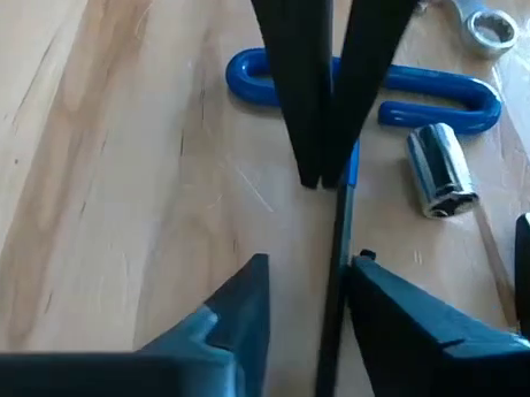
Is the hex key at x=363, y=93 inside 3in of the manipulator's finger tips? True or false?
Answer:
true
